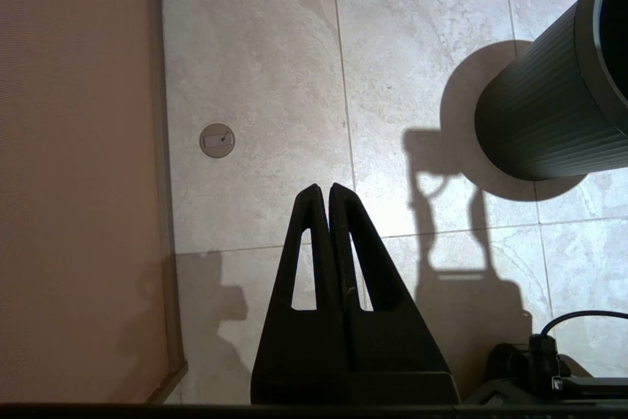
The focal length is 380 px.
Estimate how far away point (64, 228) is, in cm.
34.7
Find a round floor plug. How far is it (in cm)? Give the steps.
Position in the image: (217, 141)
Opposite edges: (199, 141), (235, 141)
Size in the image = 235 - 199 = 36 px
Physical size ≈ 6.0 cm
Depth = focal length * physical size / size in the image = 380 * 6.0 / 36 = 63.3 cm
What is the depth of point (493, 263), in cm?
62.9
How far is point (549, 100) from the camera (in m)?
0.441
